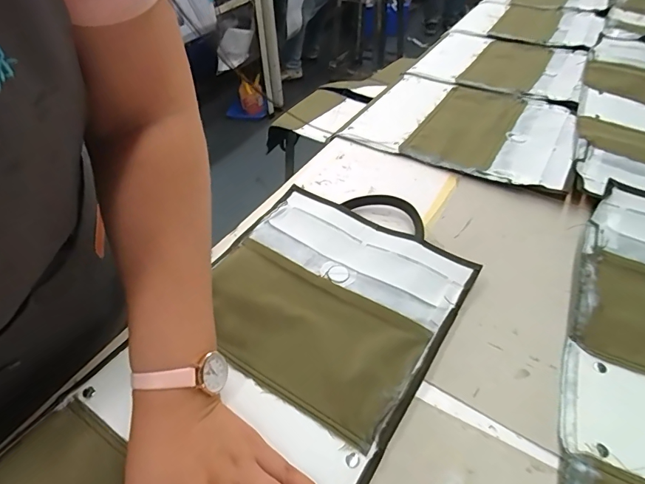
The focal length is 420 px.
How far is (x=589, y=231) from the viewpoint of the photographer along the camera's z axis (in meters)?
0.451

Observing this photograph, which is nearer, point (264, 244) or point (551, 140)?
point (264, 244)

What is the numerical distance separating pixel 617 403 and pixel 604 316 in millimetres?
84

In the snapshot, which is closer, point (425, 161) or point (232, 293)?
point (232, 293)

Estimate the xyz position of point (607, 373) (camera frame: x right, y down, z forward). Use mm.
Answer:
(237, 110, 359)

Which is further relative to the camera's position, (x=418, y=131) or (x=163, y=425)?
(x=418, y=131)

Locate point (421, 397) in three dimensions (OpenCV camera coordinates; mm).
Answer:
(80, 127, 346)

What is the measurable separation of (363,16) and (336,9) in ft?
0.900

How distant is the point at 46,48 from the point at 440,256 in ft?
1.204

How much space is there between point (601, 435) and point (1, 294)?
405 mm

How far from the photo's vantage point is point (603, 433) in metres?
0.320

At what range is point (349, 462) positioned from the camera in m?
0.305

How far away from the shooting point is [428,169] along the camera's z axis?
56.7cm

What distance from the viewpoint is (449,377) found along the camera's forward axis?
0.356 m

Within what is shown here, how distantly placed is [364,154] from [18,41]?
1.526 feet

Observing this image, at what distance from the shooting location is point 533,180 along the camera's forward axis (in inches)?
20.66

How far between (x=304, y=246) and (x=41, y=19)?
31.2 centimetres

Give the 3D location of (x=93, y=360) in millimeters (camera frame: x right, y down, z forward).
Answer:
(-196, 102, 354)

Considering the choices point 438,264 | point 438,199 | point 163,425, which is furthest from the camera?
point 438,199

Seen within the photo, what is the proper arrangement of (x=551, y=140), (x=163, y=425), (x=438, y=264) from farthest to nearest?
(x=551, y=140) > (x=438, y=264) > (x=163, y=425)

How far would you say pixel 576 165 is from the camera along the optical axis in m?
0.547

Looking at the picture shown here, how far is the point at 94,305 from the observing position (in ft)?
1.237

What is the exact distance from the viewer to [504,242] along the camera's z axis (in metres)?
0.479
